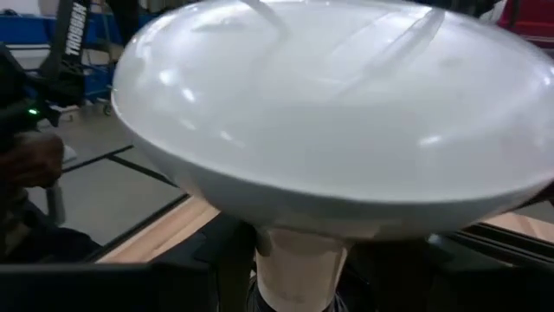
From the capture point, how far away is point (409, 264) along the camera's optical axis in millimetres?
67

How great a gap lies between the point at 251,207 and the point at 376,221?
0.022 meters

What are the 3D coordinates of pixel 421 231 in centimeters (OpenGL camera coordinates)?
(2.6, -1.4, -5.1)

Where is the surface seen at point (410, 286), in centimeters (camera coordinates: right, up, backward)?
(3.2, -3.1, -6.7)

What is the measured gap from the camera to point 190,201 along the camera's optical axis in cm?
50.5

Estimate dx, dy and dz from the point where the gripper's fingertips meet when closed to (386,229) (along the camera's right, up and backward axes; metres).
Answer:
(0.009, 0.006, 0.059)

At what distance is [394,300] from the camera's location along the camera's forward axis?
0.244 ft

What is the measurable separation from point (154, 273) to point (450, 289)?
0.054 meters

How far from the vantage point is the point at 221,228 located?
0.074 metres

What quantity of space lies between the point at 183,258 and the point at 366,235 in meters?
0.037

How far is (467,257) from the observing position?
61 mm

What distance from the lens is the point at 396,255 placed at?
0.239 ft

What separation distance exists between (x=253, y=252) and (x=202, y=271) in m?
0.044

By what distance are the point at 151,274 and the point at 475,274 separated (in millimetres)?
55

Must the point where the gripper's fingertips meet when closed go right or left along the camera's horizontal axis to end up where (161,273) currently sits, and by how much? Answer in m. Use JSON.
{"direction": "left", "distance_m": 0.025}

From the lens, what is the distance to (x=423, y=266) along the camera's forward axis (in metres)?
0.062

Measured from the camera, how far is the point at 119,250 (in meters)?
0.393

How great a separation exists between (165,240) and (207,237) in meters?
0.401

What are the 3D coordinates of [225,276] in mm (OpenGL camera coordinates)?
(-12, -27, -63)

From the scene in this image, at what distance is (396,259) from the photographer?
0.073m

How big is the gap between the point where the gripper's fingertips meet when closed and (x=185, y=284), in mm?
71
